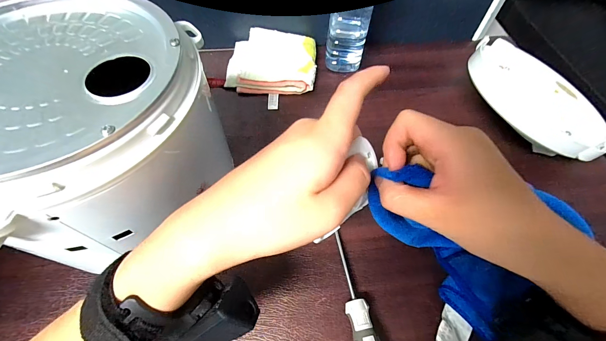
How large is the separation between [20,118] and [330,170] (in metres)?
0.19

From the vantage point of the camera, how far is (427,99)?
1.514ft

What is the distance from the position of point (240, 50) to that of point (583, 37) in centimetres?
174.1

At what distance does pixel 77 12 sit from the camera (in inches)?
9.10

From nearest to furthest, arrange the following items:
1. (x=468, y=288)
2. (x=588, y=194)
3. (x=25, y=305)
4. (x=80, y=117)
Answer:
(x=80, y=117) → (x=468, y=288) → (x=25, y=305) → (x=588, y=194)

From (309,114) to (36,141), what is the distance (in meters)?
0.32

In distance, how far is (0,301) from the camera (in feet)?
0.96

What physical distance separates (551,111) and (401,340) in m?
0.36

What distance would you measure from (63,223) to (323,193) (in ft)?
0.53

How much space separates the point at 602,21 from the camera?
126.1 cm

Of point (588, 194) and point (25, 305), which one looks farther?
point (588, 194)

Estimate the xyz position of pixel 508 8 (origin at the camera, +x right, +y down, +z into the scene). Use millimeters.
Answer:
(1036, -815, 1399)

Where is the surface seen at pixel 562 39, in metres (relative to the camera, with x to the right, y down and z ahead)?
(1.314, -0.662, 1.407)

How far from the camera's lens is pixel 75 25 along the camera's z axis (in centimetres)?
22.1

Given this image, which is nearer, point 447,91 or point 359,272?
point 359,272

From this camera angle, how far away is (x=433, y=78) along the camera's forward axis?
18.88 inches

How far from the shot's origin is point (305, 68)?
454 millimetres

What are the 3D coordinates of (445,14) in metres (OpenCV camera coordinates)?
(0.285, -0.310, 0.555)

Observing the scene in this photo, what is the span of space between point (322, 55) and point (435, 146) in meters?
0.38

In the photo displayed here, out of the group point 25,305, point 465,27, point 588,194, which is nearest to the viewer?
point 25,305

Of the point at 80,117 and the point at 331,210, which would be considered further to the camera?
the point at 80,117

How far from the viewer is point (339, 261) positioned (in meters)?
0.31

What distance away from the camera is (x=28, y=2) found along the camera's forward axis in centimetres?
22.9
